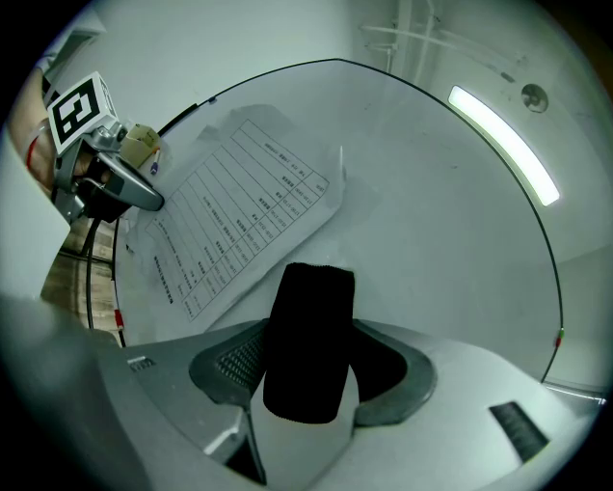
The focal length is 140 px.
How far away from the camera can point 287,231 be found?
129 millimetres

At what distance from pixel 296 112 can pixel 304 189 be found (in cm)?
17.5

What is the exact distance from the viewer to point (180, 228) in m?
0.143

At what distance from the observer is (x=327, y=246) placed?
12.2 centimetres

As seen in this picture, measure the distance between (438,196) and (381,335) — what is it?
0.160m

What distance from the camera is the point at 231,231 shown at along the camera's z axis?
0.441ft

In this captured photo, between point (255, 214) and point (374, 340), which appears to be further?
point (255, 214)

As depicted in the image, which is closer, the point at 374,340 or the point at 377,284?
the point at 374,340

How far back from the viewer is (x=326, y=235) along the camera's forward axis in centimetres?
12.5

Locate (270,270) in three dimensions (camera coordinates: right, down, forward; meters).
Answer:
(-0.031, 0.021, 0.121)

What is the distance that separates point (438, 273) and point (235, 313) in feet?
0.605

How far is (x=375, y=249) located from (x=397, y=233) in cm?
2.7

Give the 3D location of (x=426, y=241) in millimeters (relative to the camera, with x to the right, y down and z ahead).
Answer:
(113, -4, 114)

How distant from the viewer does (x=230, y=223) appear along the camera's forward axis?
137 millimetres

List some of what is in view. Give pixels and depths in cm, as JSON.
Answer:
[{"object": "paper", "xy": [229, 226], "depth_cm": 13.6}, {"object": "block", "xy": [309, 337], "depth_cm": 9.4}]

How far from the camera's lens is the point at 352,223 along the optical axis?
0.413 feet

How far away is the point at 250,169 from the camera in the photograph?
0.510ft

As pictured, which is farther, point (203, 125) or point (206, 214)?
point (203, 125)
